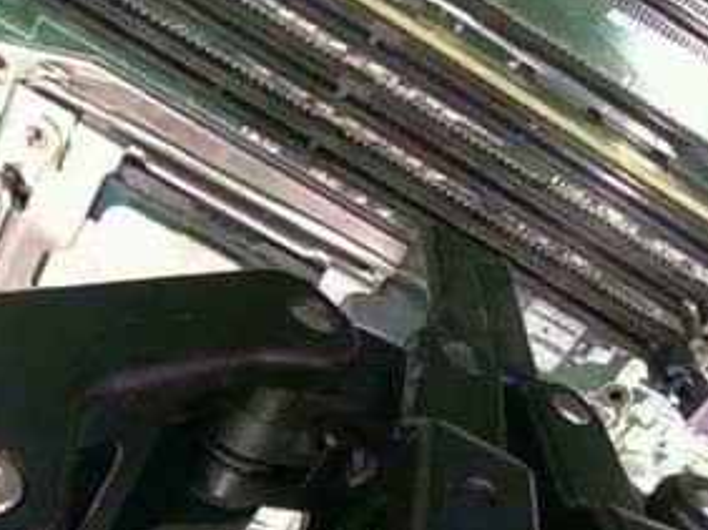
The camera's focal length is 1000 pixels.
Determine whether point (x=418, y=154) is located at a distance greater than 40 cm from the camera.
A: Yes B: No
B
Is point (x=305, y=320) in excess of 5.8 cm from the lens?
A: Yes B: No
A
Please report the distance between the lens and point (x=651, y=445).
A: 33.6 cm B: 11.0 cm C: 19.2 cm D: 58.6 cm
C
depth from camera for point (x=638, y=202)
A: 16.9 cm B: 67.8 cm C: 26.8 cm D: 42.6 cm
A
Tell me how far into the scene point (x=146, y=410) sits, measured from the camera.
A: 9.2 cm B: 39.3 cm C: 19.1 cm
A
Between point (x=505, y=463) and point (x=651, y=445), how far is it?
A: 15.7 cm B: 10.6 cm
B
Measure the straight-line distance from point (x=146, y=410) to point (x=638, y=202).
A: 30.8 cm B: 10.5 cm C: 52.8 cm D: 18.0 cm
B
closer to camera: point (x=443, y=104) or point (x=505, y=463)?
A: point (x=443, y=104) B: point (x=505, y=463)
B
